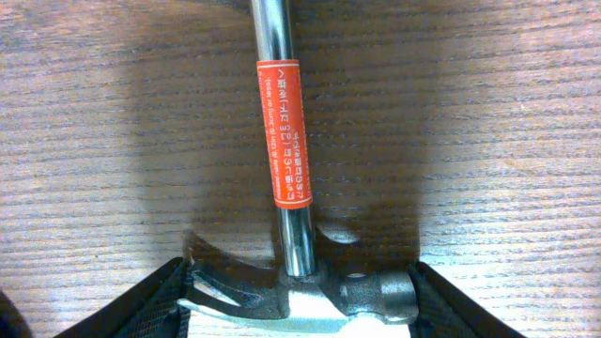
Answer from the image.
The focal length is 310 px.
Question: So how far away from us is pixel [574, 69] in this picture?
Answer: 80 millimeters.

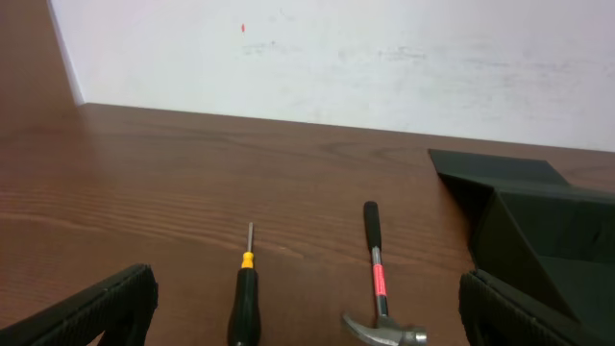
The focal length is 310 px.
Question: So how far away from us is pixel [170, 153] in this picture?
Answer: 505 millimeters.

